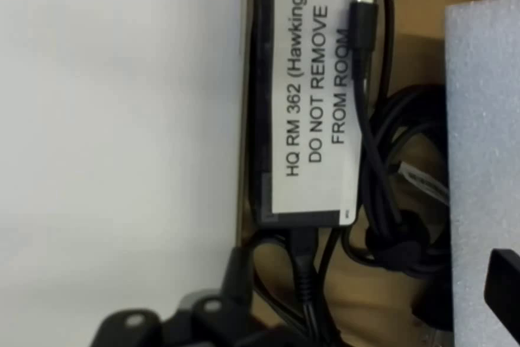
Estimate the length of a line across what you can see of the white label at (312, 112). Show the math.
Real size ≈ 3.6 cm
Endpoints: (271, 112), (355, 112)
Size in the image = 355 - 271 = 84 px
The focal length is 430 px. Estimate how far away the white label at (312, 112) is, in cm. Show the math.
Distance = focal length · real size / size in the image = 430 · 3.6 / 84 = 18.4 cm
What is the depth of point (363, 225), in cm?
22.6
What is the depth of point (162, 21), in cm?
20.0
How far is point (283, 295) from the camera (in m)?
0.238
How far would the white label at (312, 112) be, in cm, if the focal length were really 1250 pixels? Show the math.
Distance = focal length · real size / size in the image = 1250 · 3.6 / 84 = 53.6 cm
